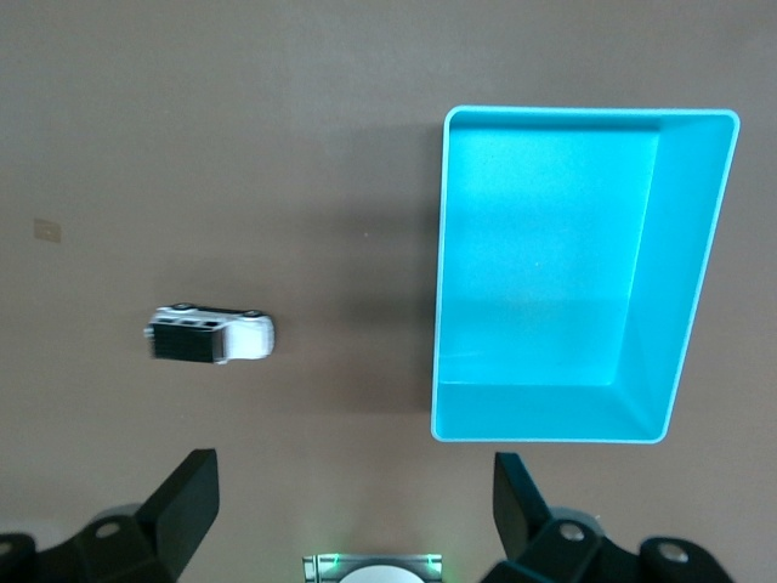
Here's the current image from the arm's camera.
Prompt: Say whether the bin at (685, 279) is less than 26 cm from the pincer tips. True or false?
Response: false

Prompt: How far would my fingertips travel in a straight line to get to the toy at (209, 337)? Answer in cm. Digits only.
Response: 35.2

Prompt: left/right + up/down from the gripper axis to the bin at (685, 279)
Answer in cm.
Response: right 29.0 / up 4.0

